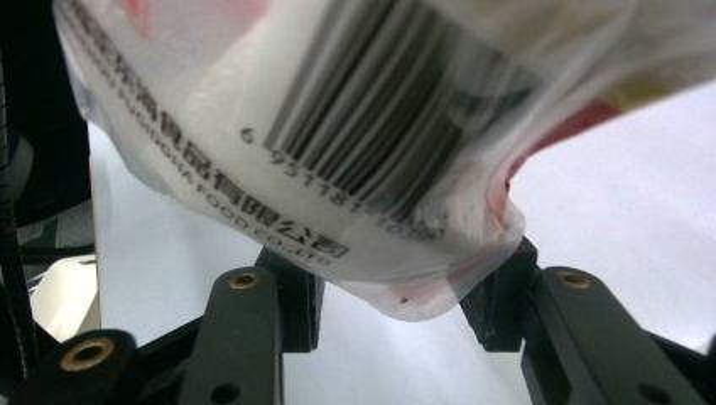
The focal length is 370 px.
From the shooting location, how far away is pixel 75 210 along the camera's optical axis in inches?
52.67

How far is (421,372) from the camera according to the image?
15.6 centimetres

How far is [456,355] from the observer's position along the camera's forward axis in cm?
15.7

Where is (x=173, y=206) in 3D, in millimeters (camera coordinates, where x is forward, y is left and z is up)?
(253, 127, -3)

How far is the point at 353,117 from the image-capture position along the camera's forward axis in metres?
0.046

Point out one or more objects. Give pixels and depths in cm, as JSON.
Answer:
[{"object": "pouch", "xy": [338, 127], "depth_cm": 4.7}]

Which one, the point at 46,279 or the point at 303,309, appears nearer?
the point at 303,309

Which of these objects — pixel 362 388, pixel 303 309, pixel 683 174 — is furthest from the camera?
pixel 683 174

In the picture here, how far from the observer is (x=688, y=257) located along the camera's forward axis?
162 millimetres

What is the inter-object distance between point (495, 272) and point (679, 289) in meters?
0.137

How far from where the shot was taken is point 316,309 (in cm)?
8.0

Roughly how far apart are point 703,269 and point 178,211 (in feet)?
0.942

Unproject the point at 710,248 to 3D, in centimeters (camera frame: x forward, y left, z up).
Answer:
(16.2, -15.6, -2.1)

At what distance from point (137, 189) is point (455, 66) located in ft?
0.948

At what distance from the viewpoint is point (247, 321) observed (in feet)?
0.199

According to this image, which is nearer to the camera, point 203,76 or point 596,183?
point 203,76

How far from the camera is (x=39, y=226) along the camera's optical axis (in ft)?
4.202

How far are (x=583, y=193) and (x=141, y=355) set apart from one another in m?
0.206
